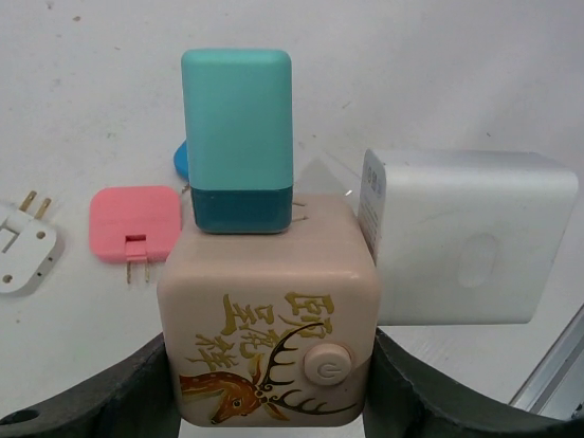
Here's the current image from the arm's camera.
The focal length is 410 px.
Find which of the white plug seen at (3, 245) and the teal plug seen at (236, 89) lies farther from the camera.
The white plug
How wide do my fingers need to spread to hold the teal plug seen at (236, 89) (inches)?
1 in
